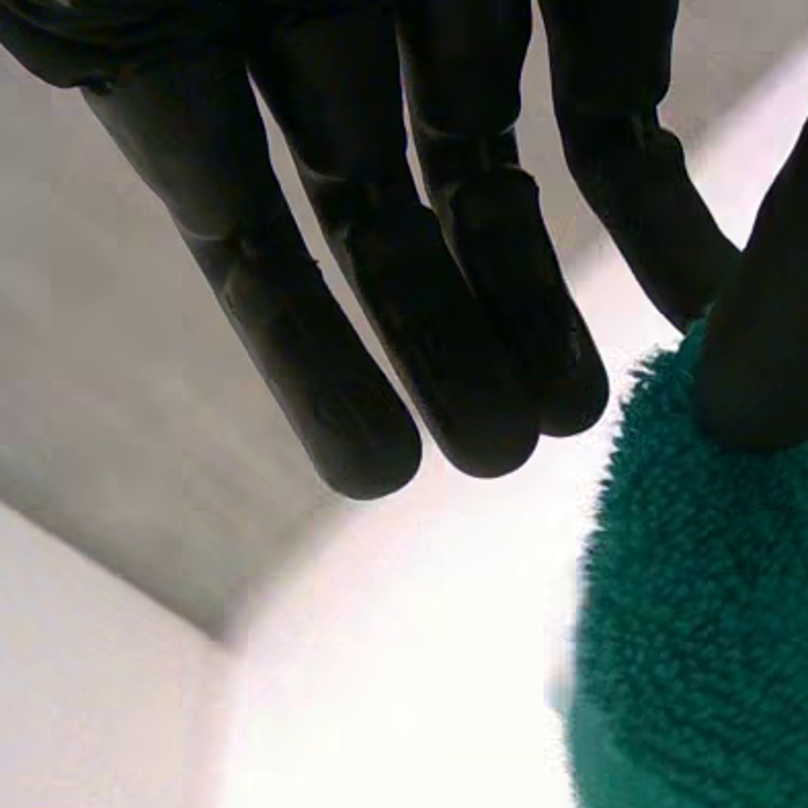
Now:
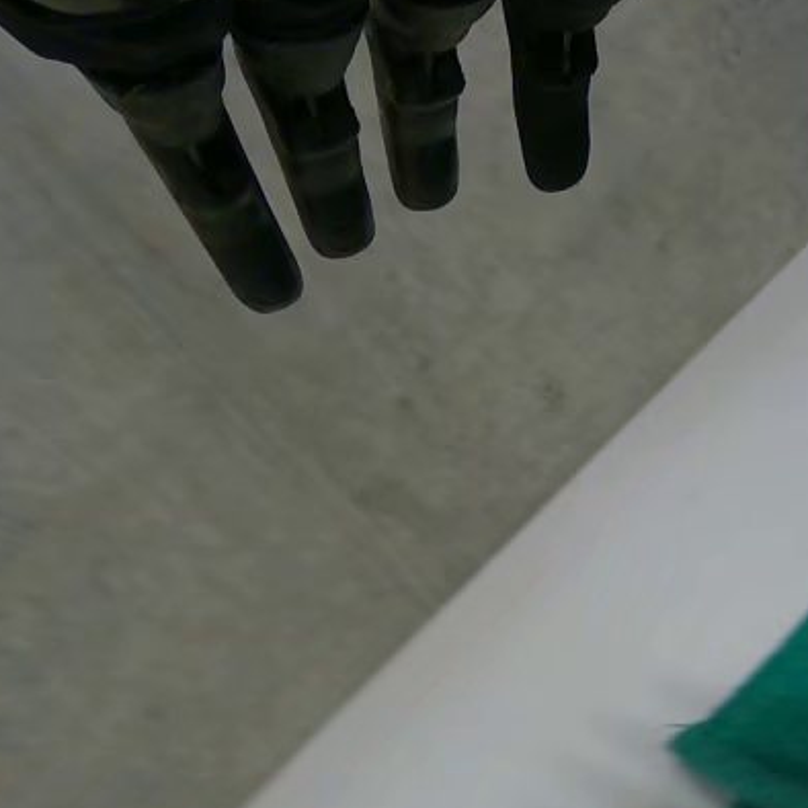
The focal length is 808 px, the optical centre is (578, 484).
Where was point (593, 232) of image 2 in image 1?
out of view
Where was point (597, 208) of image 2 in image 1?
out of view
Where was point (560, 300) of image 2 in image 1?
out of view
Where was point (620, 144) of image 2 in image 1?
out of view
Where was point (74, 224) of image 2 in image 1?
out of view
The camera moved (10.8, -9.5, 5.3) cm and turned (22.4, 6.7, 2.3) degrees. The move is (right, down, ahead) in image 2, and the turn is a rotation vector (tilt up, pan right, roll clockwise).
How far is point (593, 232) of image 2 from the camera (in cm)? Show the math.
Match in image 1: out of view, so can't triangulate
Estimated depth ≈ 77.9 cm
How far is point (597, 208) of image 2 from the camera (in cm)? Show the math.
Match in image 1: out of view, so can't triangulate
Estimated depth ≈ 78.3 cm
